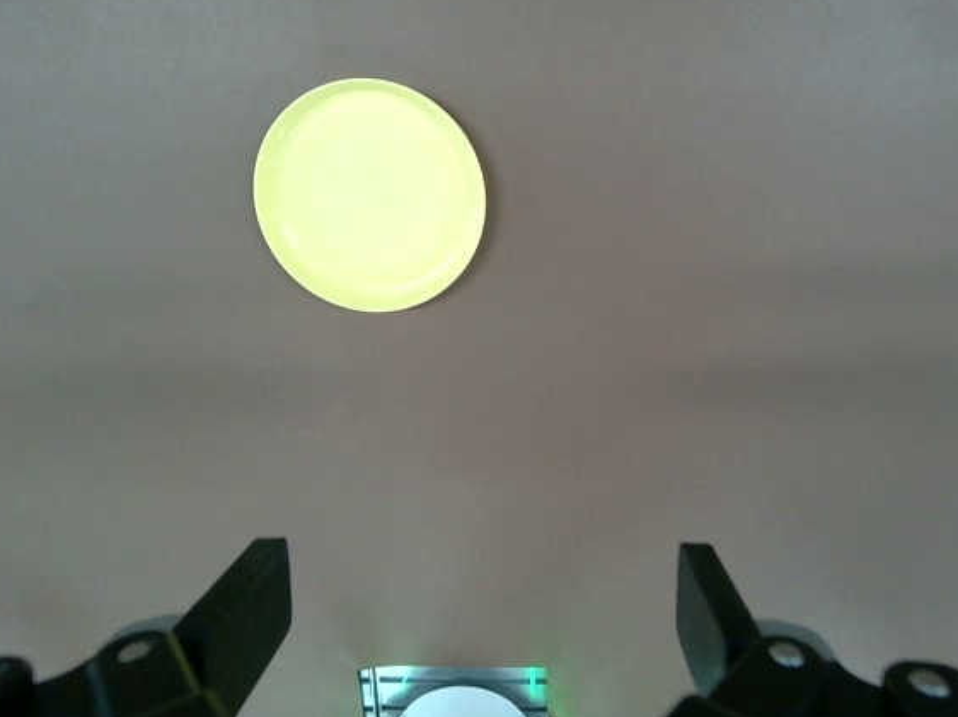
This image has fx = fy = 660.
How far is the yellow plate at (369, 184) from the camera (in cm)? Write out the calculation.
True size ≈ 18.6 cm
Edges: (369, 79), (369, 310)
Apparent size = 310 - 79 = 231 px
Distance = focal length · true size / apparent size = 660 · 18.6 / 231 = 53.1 cm
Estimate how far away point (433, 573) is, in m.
0.650
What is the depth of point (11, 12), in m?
0.505
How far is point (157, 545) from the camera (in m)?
0.644
